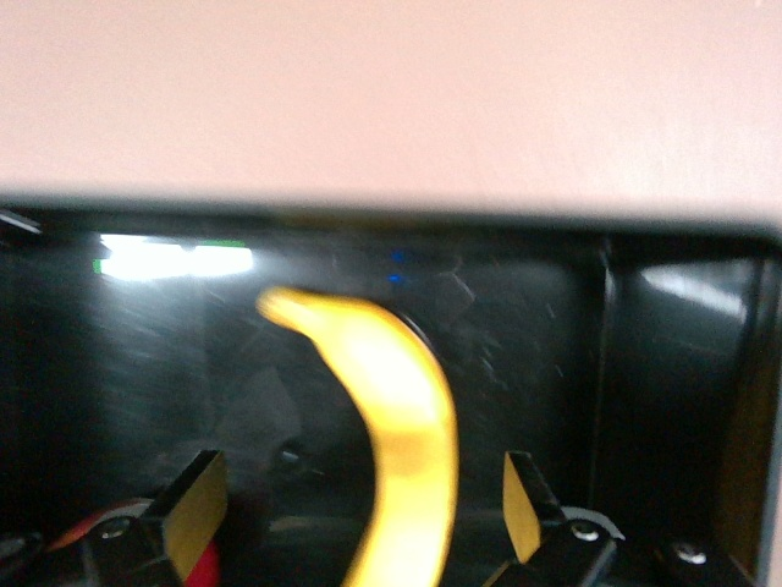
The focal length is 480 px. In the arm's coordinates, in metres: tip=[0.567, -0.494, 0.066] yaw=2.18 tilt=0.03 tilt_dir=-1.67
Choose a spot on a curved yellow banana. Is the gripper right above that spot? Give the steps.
Curved yellow banana: at (395, 382)
Spot straight below the gripper: (372, 444)
Offset right in the image ≈ 0.011 m
Offset up in the image ≈ 0.026 m
Image right, in the arm's axes = (cos(yaw), sin(yaw)) = (cos(2.18), sin(2.18)) = (-0.572, 0.820)
Image up, in the arm's axes = (-sin(yaw), cos(yaw)) = (-0.820, -0.572)
Move = offset right × image right + offset up × image up = 0.011 × (-0.572, 0.820) + 0.026 × (-0.820, -0.572) = (-0.028, -0.006) m
New position = tip + move = (0.567, -0.494) + (-0.028, -0.006) = (0.539, -0.500) m
Length of the move = √((-0.028)² + (-0.006)²) = 0.029 m
Lined up (within 0.02 m)? 0.029 ≥ 0.02, so no
